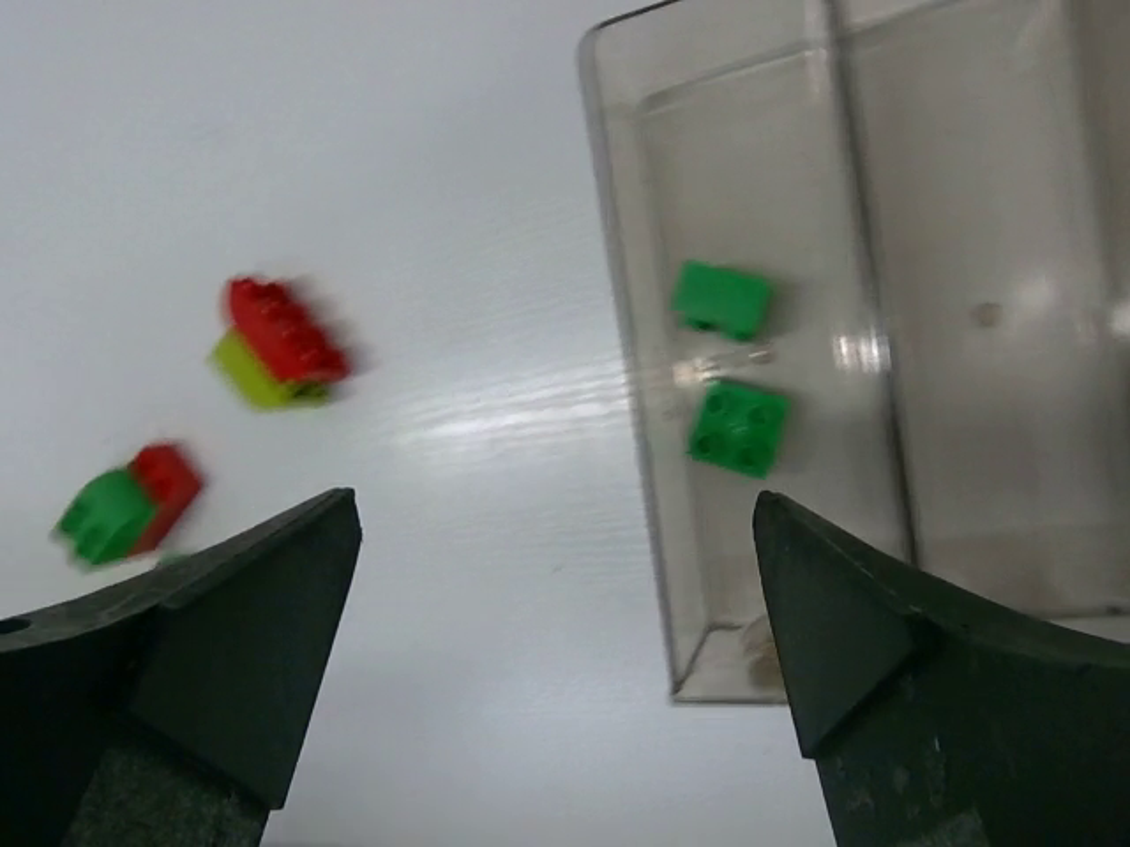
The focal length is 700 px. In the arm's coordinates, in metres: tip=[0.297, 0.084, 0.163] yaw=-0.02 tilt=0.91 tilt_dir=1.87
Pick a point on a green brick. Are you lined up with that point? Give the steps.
Green brick: pixel (103, 521)
Spot straight below the gripper: (691, 461)
Gap right in the image ≈ -0.297 m
Gap up in the image ≈ -0.039 m
Image right, in the arm's axes = (cos(yaw), sin(yaw)) = (cos(-0.02), sin(-0.02)) = (1.000, -0.020)
Image up, in the arm's axes = (-sin(yaw), cos(yaw)) = (0.020, 1.000)
Move = gap right × image right + gap up × image up = -0.297 × (1.000, -0.020) + (-0.039) × (0.020, 1.000) = (-0.298, -0.033) m
Target = tip + move = (0.297, 0.084) + (-0.298, -0.033) = (-0.001, 0.051) m
Length of the move = √((-0.298)² + (-0.033)²) = 0.300 m
Lined up (within 0.02 m)? 0.300 ≥ 0.02, so no
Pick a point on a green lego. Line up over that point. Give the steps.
Green lego: pixel (738, 427)
Spot straight below the gripper: (691, 461)
Gap right in the image ≈ 0.019 m
Gap up in the image ≈ 0.013 m
Image right, in the arm's axes = (cos(yaw), sin(yaw)) = (cos(-0.02), sin(-0.02)) = (1.000, -0.020)
Image up, in the arm's axes = (-sin(yaw), cos(yaw)) = (0.020, 1.000)
Move = gap right × image right + gap up × image up = 0.019 × (1.000, -0.020) + 0.013 × (0.020, 1.000) = (0.019, 0.013) m
Target = tip + move = (0.297, 0.084) + (0.019, 0.013) = (0.316, 0.097) m
Length of the move = √(0.019² + 0.013²) = 0.023 m
Lined up before moving (within 0.02 m)? 0.023 ≥ 0.02, so no
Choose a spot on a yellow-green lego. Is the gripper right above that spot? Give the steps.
Yellow-green lego: pixel (233, 357)
Spot straight below the gripper: (691, 461)
Gap right in the image ≈ -0.213 m
Gap up in the image ≈ 0.044 m
Image right, in the arm's axes = (cos(yaw), sin(yaw)) = (cos(-0.02), sin(-0.02)) = (1.000, -0.020)
Image up, in the arm's axes = (-sin(yaw), cos(yaw)) = (0.020, 1.000)
Move = gap right × image right + gap up × image up = -0.213 × (1.000, -0.020) + 0.044 × (0.020, 1.000) = (-0.212, 0.048) m
Target = tip + move = (0.297, 0.084) + (-0.212, 0.048) = (0.085, 0.132) m
Length of the move = √((-0.212)² + 0.048²) = 0.217 m
Lined up (within 0.02 m)? 0.217 ≥ 0.02, so no
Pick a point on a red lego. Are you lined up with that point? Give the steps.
Red lego: pixel (279, 330)
Spot straight below the gripper: (691, 461)
Gap right in the image ≈ -0.185 m
Gap up in the image ≈ 0.055 m
Image right, in the arm's axes = (cos(yaw), sin(yaw)) = (cos(-0.02), sin(-0.02)) = (1.000, -0.020)
Image up, in the arm's axes = (-sin(yaw), cos(yaw)) = (0.020, 1.000)
Move = gap right × image right + gap up × image up = -0.185 × (1.000, -0.020) + 0.055 × (0.020, 1.000) = (-0.184, 0.059) m
Target = tip + move = (0.297, 0.084) + (-0.184, 0.059) = (0.113, 0.143) m
Length of the move = √((-0.184)² + 0.059²) = 0.193 m
Lined up (within 0.02 m)? 0.193 ≥ 0.02, so no
